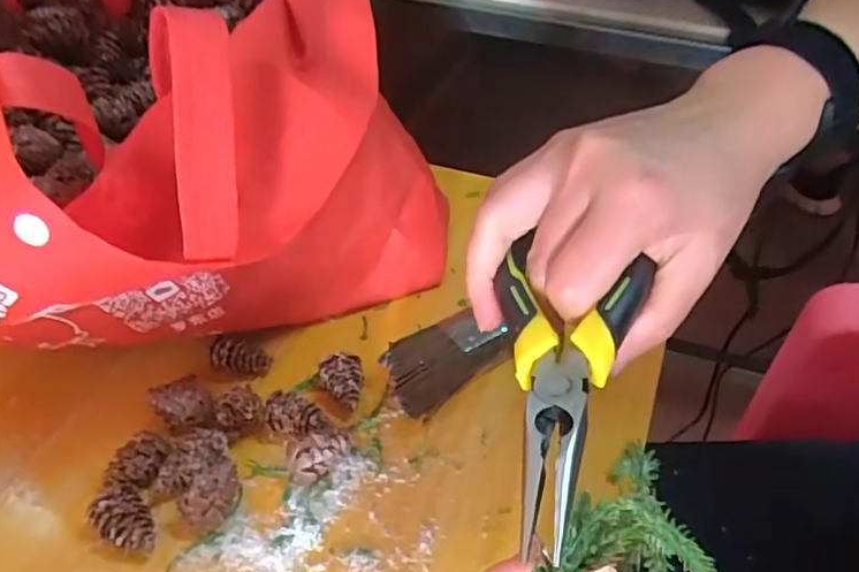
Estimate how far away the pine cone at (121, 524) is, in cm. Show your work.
Opposite edges: (124, 483), (124, 552)
Physical span ≈ 3.2 cm
Span in the image = 552 - 483 = 69 px
Focal length ≈ 670 px
Distance from the camera = focal length · physical span / span in the image = 670 · 3.2 / 69 = 31.1 cm
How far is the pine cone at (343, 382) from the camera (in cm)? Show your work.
Opposite edges: (349, 353), (349, 412)
Physical span ≈ 3.3 cm
Span in the image = 412 - 353 = 59 px
Distance from the camera = focal length · physical span / span in the image = 670 · 3.3 / 59 = 37.5 cm
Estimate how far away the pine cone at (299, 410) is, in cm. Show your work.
Opposite edges: (264, 418), (326, 418)
Physical span ≈ 3.3 cm
Span in the image = 326 - 264 = 62 px
Distance from the camera = focal length · physical span / span in the image = 670 · 3.3 / 62 = 35.7 cm
